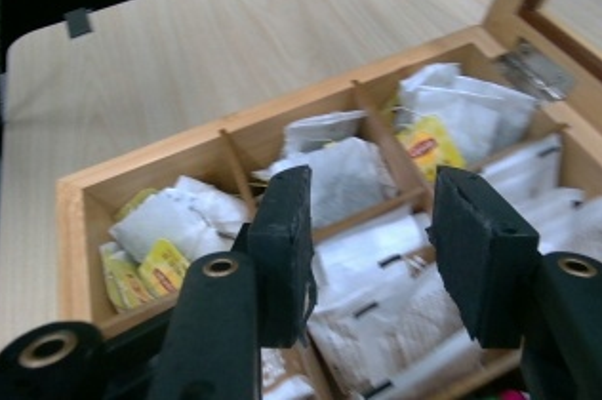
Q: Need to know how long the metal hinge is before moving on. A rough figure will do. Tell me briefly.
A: I make the metal hinge about 4 cm.
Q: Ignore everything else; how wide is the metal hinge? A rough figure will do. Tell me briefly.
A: Looks like 2 cm.
